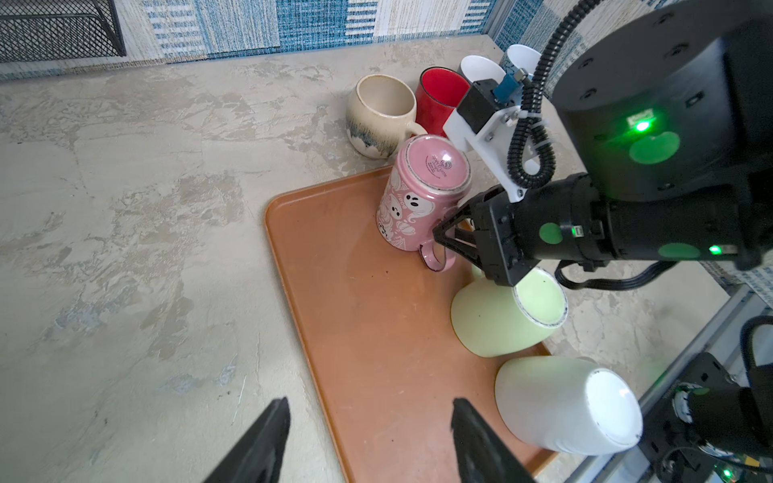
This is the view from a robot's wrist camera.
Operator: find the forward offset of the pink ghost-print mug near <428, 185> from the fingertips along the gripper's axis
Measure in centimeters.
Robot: 19.6 cm
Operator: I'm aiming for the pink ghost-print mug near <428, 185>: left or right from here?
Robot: right
